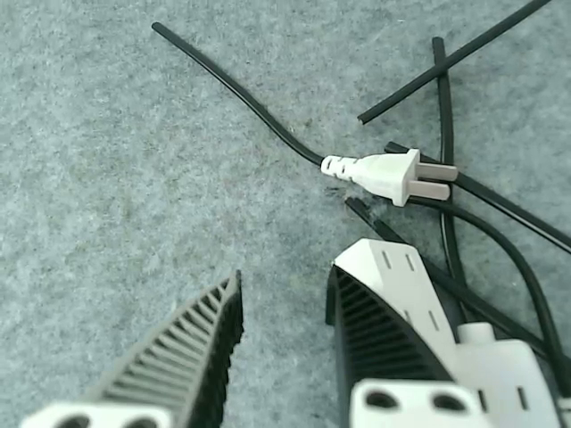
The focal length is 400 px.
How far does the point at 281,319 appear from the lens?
0.166 metres

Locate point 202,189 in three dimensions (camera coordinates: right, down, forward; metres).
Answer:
(-0.038, -0.012, 0.190)

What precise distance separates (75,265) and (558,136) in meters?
0.222

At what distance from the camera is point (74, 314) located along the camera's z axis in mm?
182

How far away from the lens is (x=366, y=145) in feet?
0.600

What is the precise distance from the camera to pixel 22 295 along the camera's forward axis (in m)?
0.190

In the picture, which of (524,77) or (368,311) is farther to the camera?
(524,77)

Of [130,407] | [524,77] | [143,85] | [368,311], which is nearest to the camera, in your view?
[130,407]

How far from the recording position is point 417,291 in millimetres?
138

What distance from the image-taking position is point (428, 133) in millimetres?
179

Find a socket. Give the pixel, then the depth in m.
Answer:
(402,277), 0.139 m

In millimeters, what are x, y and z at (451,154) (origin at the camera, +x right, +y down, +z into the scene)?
(71, -26, 171)

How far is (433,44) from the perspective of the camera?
0.627ft

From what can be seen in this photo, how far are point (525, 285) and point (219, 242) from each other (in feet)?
0.409

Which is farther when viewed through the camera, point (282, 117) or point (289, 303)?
point (282, 117)

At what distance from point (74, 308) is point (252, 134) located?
0.115 m

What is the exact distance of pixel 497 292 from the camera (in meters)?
0.155

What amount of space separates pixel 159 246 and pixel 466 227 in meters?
0.133
